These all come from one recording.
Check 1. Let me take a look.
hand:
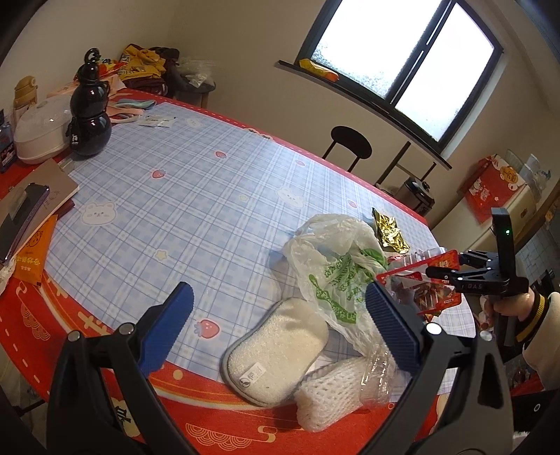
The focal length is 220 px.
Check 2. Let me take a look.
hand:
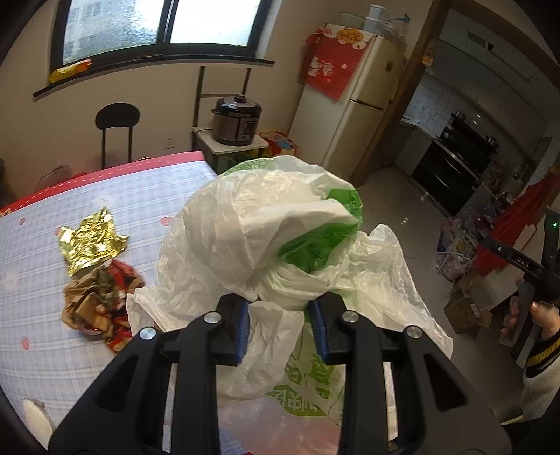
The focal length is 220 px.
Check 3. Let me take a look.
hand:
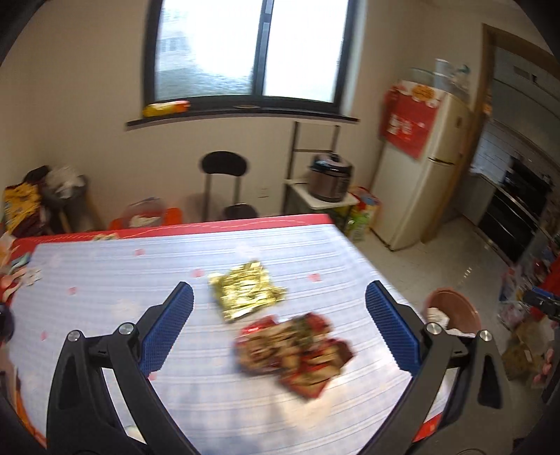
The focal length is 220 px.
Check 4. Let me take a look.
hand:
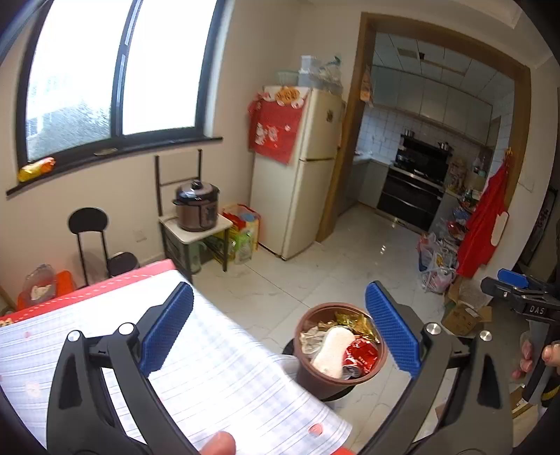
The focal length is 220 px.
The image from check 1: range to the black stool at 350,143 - 106.5 centimeters
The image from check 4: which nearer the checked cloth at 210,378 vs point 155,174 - the checked cloth at 210,378
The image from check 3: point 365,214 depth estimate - 161.6 centimeters
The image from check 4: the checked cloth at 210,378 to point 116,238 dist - 127.8 centimeters
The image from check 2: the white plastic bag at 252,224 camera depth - 8.8 centimeters
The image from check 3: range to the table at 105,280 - 37.9 centimeters
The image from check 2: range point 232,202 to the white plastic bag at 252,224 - 1.5 centimeters
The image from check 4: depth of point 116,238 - 113.3 centimeters
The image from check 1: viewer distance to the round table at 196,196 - 36.1 centimeters
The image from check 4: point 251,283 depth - 155.5 centimeters
